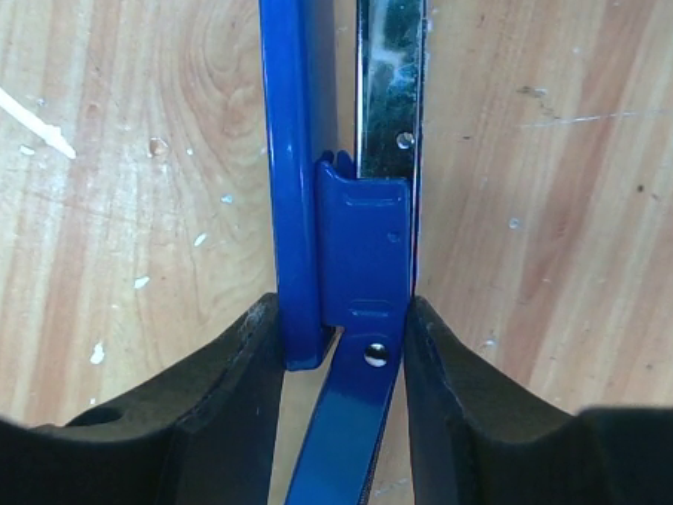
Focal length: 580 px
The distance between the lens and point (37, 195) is 159 mm.
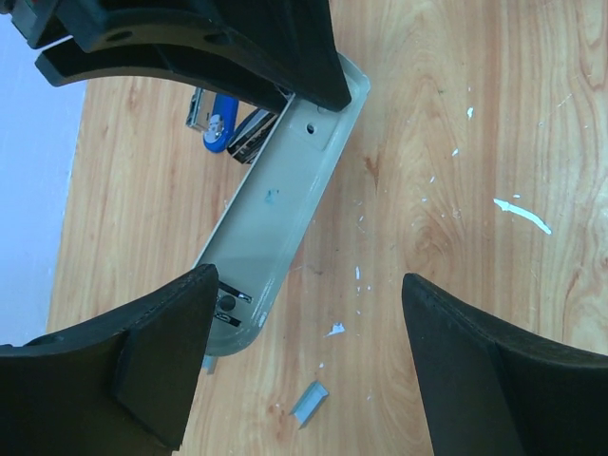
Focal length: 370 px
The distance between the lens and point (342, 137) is 187 mm.
